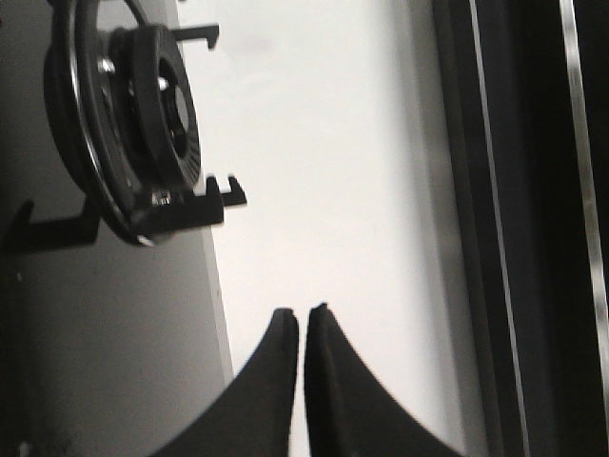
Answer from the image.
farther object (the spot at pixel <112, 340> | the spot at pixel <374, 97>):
The spot at pixel <374, 97>
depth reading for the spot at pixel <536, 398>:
55 cm
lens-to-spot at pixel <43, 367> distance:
20 cm
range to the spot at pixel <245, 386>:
8 cm
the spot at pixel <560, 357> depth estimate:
55 cm
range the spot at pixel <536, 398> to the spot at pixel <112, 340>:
50 cm
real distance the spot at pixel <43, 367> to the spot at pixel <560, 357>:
55 cm
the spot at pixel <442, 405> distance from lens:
60 cm
